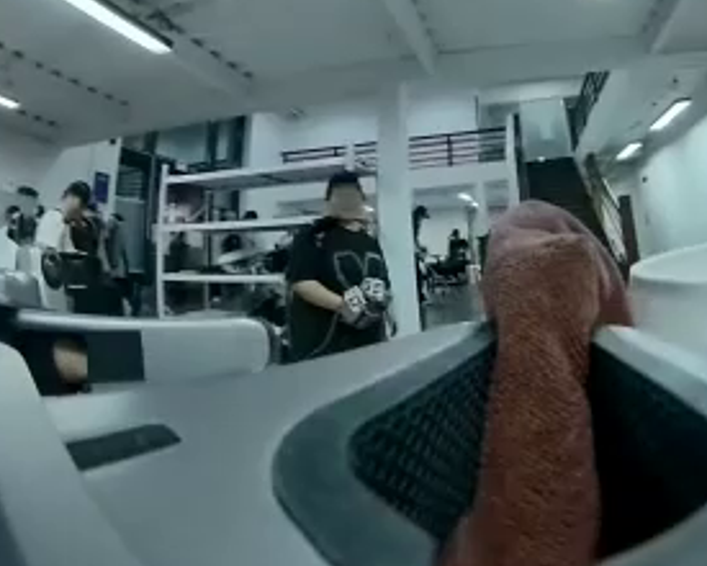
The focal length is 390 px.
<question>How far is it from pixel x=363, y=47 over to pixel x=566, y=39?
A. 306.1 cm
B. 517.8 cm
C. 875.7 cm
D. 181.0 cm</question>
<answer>D</answer>
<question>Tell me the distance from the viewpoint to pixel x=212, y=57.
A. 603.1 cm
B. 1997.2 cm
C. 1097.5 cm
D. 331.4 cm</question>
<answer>D</answer>
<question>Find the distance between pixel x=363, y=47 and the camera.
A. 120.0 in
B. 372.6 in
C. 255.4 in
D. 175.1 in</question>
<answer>A</answer>
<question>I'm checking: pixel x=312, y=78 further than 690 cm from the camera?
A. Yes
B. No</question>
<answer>B</answer>
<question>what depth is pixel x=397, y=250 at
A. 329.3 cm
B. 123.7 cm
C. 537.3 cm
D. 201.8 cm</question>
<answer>A</answer>
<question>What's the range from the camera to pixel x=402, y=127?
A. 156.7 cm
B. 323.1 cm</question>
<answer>B</answer>
